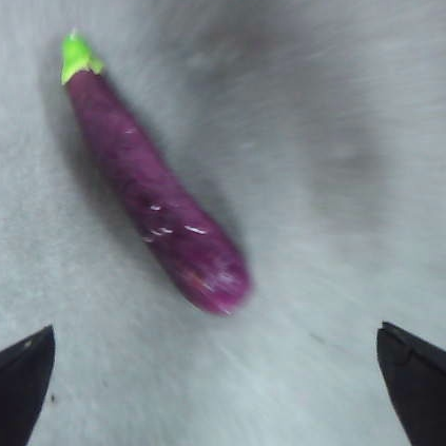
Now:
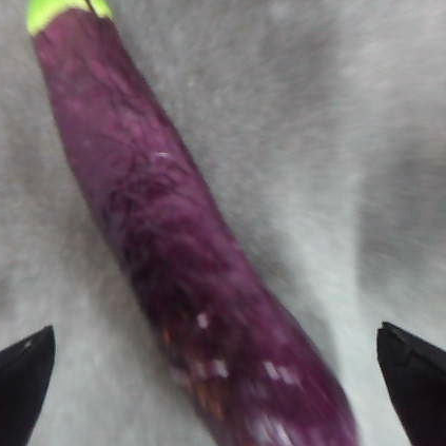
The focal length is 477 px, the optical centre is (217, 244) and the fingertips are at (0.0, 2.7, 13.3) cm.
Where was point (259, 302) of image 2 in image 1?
[185, 197]
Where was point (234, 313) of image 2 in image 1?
[171, 203]
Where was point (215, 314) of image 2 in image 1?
[161, 204]
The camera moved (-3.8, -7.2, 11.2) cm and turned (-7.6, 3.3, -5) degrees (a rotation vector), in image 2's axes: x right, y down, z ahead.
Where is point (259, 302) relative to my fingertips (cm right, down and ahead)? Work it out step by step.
In image 1: (185, 197)
Lens distortion: small
Corrected for the turn = (185, 197) rotated by (7.6, -3.3, 5) degrees = (163, 128)
Parallax in y = 128 - 302 = -174 px
Pixels from centre = 128 - 244 = -116 px
Depth = (focal length × move down - pixels from centre × move ahead) / parallax = (477 × (-7.2) - (-116) × 11.2) / (-174) = (-3434.4 - (-1299.2)) / (-174) = -2135.2 / (-174) = 12.3 cm
Right of the camera = (x - centre x) × depth / focal length = (259 - 217) × 12.3 / 477 = 1.1 cm
Down from the camera = (y - centre y) × depth / focal length = (302 - 244) × 12.3 / 477 = 1.5 cm
Offset = (right, down, depth) - fingertips = (1.1, 1.5, 12.3) - (0.0, 2.7, 13.3) = (1.1, -1.2, -1.0) cm
Is that point where the fingertips would close? maybe
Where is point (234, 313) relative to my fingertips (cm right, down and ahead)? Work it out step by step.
In image 1: (171, 203)
Lens distortion: small
Corrected for the turn = (171, 203) rotated by (7.6, -3.3, 5) degrees = (148, 132)
Parallax in y = 132 - 313 = -181 px
Pixels from centre = 132 - 244 = -112 px
Depth = (focal length × move down - pixels from centre × move ahead) / parallax = (477 × (-7.2) - (-112) × 11.2) / (-181) = (-3434.4 - (-1254.4)) / (-181) = -2180 / (-181) = 12.0 cm
Right of the camera = (x - centre x) × depth / focal length = (234 - 217) × 12.0 / 477 = 0.4 cm
Down from the camera = (y - centre y) × depth / focal length = (313 - 244) × 12.0 / 477 = 1.7 cm
Offset = (right, down, depth) - fingertips = (0.4, 1.7, 12.0) - (0.0, 2.7, 13.3) = (0.4, -1.0, -1.3) cm
Is that point where the fingertips would close? maybe
